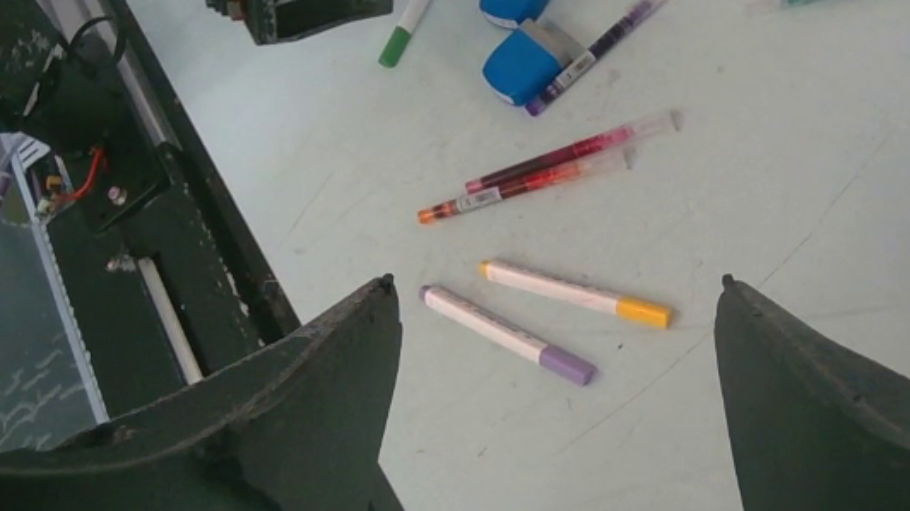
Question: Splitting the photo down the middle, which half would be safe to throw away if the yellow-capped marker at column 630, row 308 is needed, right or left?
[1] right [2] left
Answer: [2] left

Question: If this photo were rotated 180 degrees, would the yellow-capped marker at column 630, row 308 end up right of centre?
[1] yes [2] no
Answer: [2] no

